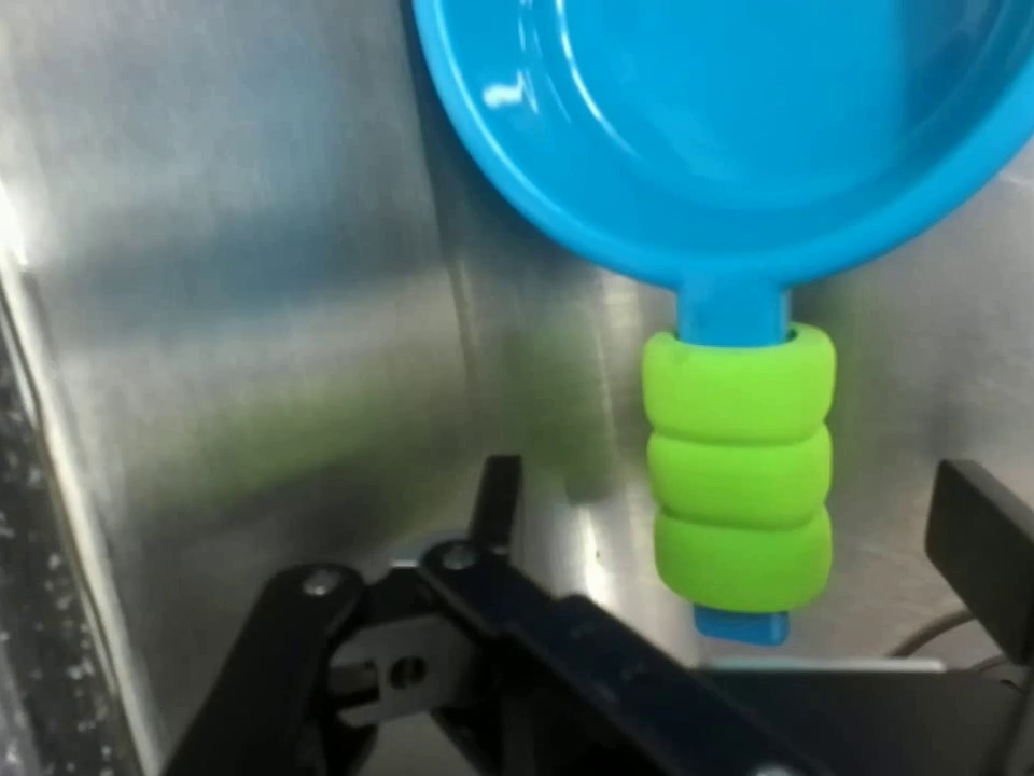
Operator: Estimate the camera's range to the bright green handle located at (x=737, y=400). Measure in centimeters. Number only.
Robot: 14.2
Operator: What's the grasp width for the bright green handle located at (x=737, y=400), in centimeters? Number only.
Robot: 3.4
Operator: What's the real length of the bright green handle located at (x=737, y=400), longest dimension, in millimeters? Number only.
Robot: 51
